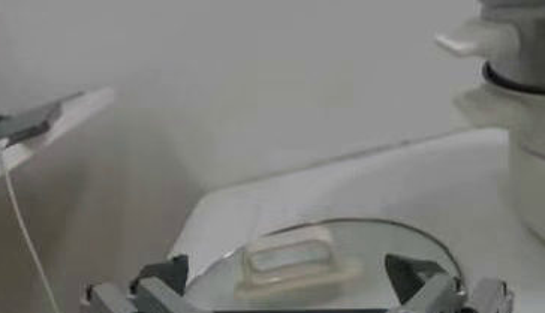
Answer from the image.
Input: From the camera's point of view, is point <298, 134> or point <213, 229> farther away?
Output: Point <298, 134>.
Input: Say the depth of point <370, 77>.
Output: 721mm.
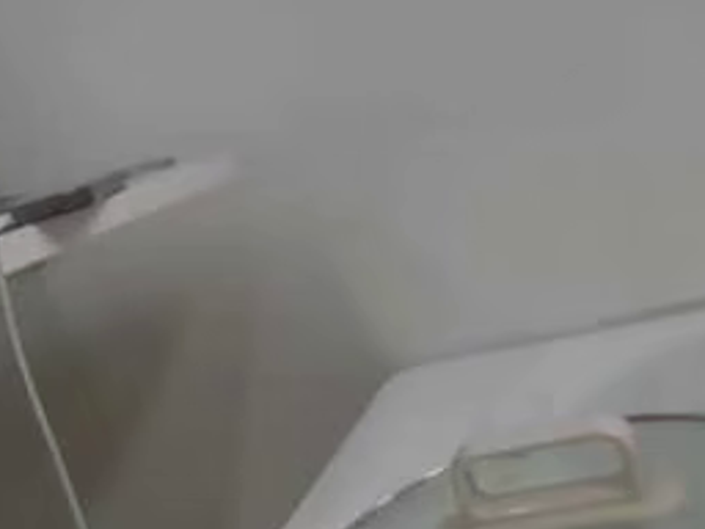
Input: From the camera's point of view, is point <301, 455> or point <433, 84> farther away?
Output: Point <301, 455>.
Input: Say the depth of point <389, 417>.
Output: 673mm.
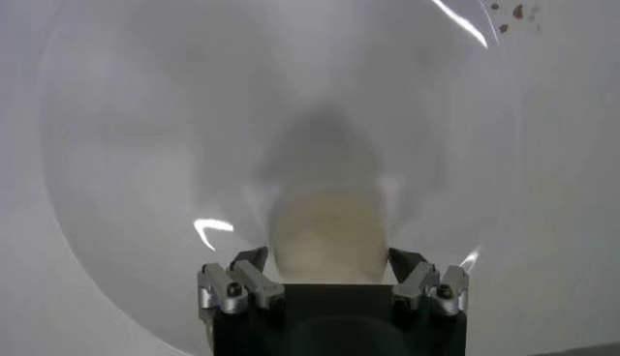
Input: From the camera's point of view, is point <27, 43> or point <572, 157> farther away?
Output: Point <572, 157>.
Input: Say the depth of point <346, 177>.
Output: 240mm.
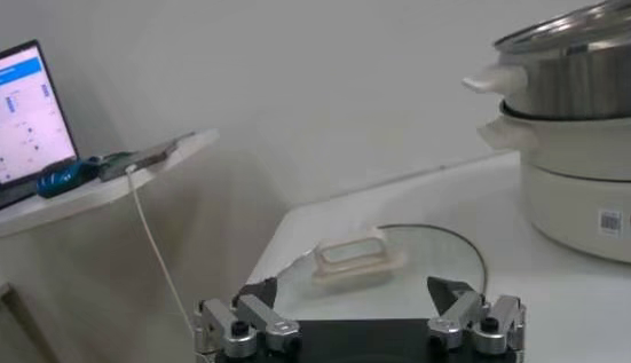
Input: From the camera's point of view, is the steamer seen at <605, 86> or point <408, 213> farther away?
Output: Point <408, 213>.
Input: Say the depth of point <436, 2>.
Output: 639mm.
